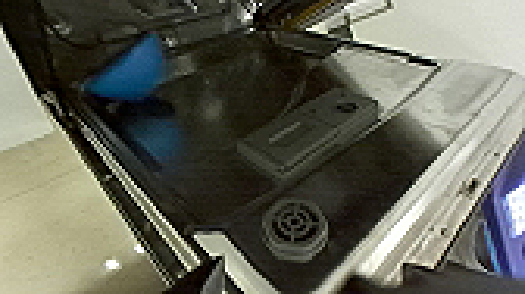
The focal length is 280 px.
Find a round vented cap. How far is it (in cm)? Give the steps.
Location: (295, 220)
Endpoints: (264, 229), (326, 229)
Apparent span = 326 - 264 = 62 px
True span ≈ 4.5 cm
Depth = focal length × true span / apparent span = 280 × 4.5 / 62 = 20.3 cm
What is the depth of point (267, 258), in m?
0.20
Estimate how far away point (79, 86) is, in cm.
41.5
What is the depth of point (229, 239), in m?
0.22
